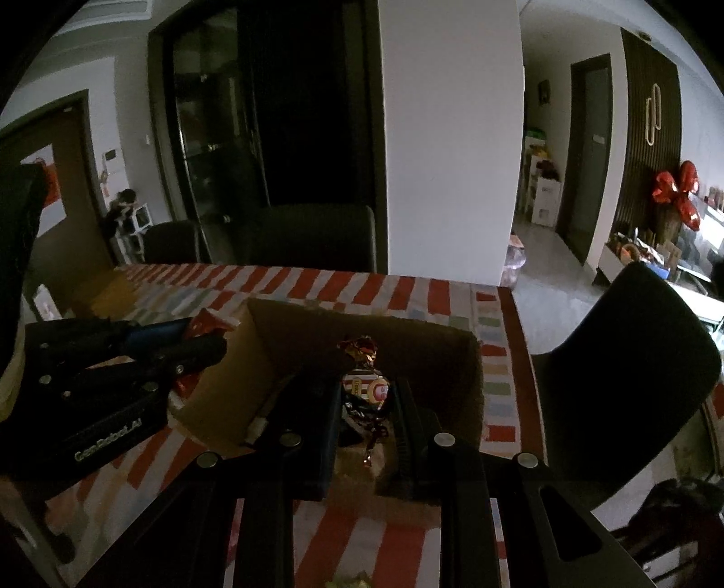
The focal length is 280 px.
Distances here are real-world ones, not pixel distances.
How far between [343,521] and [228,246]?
197.6 cm

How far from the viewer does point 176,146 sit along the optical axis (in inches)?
52.38

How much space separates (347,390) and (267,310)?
0.186 m

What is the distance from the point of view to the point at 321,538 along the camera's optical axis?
0.695ft

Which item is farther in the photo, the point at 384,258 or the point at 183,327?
the point at 384,258

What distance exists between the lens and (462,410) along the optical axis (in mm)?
208

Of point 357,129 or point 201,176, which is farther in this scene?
point 201,176

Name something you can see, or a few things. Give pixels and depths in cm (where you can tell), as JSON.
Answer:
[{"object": "small twist-wrapped candy", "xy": [364, 385], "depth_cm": 12.1}, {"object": "cardboard box", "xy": [317, 335], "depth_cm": 27.9}, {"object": "red packet", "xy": [208, 321]}]

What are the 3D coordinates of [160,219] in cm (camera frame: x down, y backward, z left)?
(-71.0, -162.6, 157.8)

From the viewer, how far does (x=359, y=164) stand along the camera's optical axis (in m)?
1.298

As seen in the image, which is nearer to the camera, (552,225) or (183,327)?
(183,327)

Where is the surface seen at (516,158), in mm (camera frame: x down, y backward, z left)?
(-668, -958, -657)

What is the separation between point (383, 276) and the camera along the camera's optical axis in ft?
1.937

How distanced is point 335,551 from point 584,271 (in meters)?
2.827

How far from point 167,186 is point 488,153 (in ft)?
6.535

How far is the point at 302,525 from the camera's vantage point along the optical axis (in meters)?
0.223

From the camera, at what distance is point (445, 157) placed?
3.440 feet

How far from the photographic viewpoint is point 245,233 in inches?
67.35
